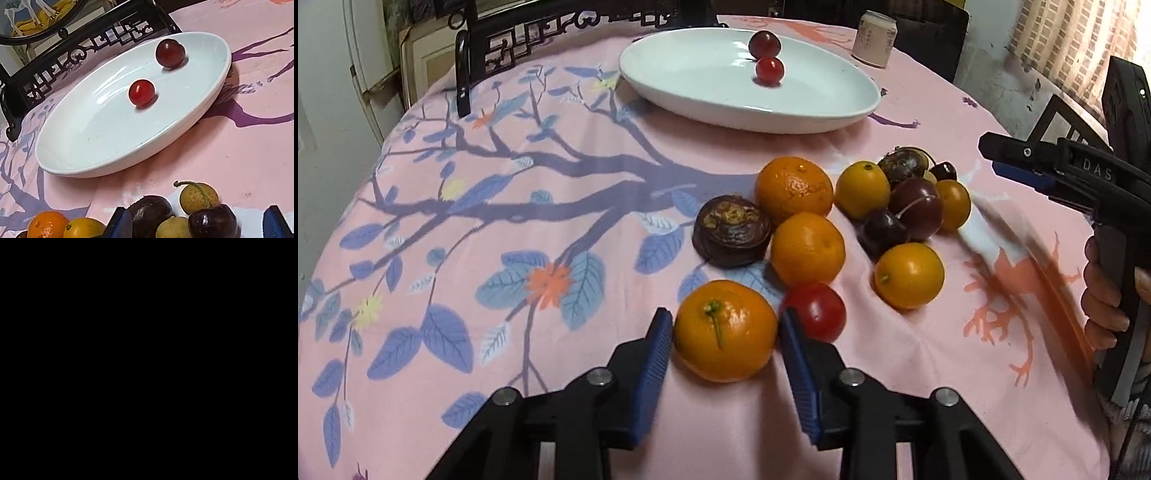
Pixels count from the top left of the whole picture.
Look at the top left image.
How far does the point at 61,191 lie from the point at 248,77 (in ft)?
0.77

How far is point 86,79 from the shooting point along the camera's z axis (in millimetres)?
430

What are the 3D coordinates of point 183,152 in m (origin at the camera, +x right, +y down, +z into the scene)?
(0.032, 0.030, 0.245)

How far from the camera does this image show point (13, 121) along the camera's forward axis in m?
0.54

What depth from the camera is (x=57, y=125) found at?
37.7 cm

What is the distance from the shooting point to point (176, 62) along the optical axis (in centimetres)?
35.7

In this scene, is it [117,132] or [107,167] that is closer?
[107,167]

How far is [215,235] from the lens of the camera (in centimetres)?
14.8

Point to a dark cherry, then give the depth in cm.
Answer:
(213, 225), 14.9 cm

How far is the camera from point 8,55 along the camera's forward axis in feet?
4.82

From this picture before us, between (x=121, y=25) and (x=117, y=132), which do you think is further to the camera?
(x=121, y=25)

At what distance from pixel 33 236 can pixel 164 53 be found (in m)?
0.26

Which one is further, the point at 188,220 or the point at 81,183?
the point at 81,183

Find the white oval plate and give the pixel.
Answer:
[93, 140]

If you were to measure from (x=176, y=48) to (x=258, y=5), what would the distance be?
0.687 ft

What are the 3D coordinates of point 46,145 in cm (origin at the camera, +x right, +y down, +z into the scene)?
(-12.7, 3.0, 33.8)

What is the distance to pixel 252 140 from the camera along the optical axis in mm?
214

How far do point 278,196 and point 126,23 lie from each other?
17.65 inches

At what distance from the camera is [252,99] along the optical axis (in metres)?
0.25
